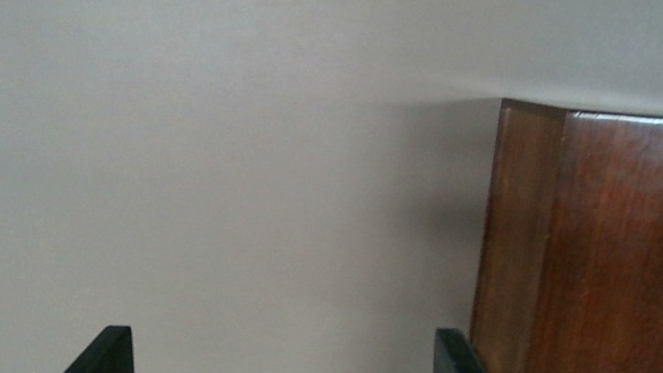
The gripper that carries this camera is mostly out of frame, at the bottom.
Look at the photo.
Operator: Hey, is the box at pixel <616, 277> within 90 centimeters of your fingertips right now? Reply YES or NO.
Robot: YES.
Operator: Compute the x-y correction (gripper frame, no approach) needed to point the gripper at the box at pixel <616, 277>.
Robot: Right by 27.9 centimeters / down by 6.6 centimeters.
